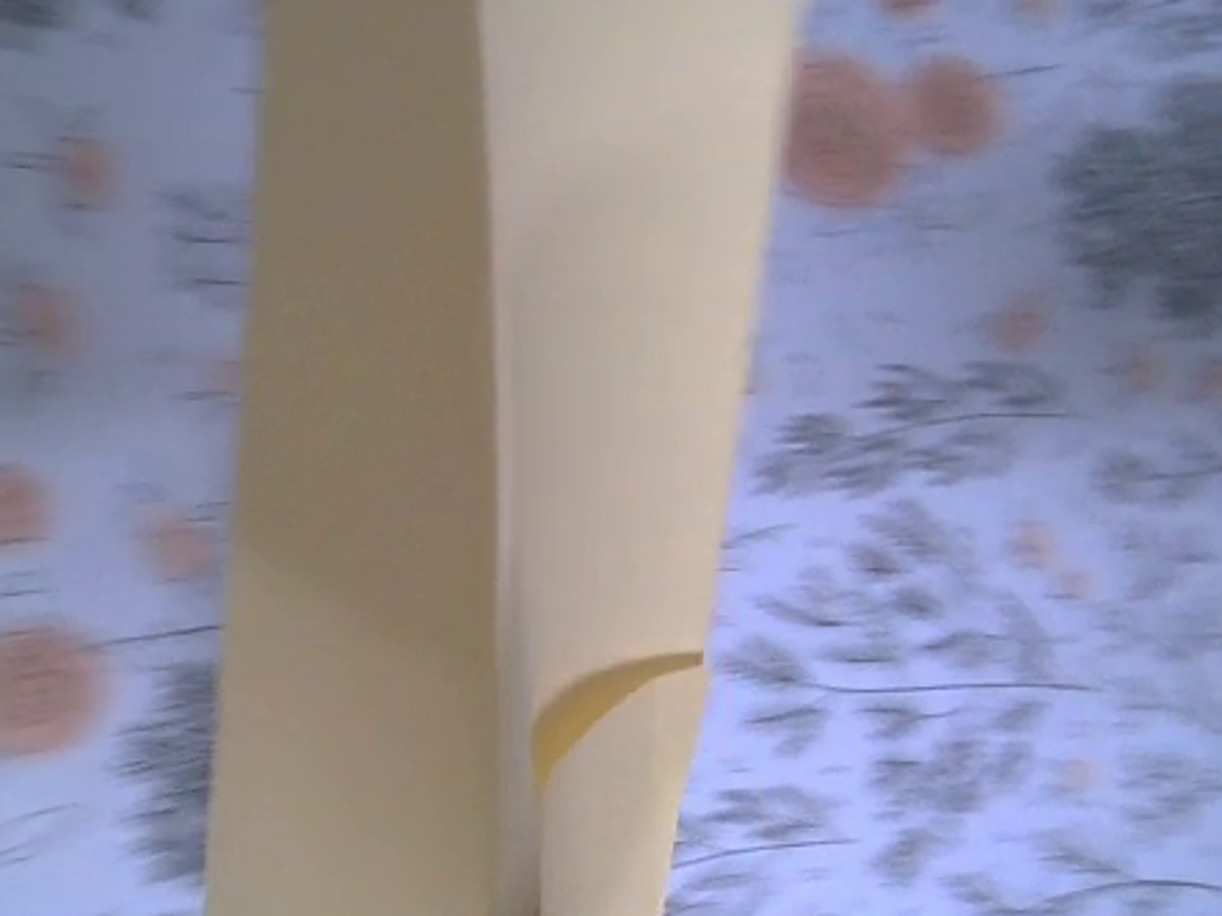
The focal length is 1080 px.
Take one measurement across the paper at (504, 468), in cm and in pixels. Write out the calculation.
Real span ≈ 12.5 cm
Opposite edges: (240, 450), (727, 484)
Span in pixels = √((727 − 240)² + (484 − 450)²) = 488 px
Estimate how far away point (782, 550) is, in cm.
28.5
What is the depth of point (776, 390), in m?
0.288
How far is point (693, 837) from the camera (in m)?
0.271
